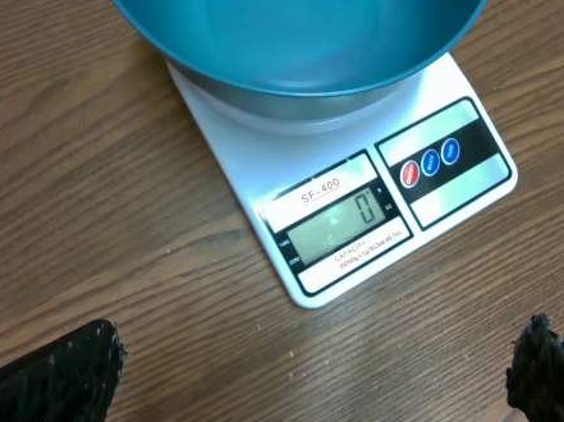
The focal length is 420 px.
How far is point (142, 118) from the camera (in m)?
0.244
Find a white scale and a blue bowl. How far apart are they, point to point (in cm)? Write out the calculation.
White scale: at (357, 183), depth ~ 22.8 cm
Blue bowl: at (287, 31), depth ~ 22.5 cm
Gap across the image ~ 9.1 cm
Depth gap = 22.8 - 22.5 = 0.3 cm
Straight-line distance = sqrt(gap across the image**2 + depth gap**2) = sqrt(9.1**2 + 0.3**2) = 9.1 cm
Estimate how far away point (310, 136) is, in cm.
22.8
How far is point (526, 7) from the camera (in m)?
0.293
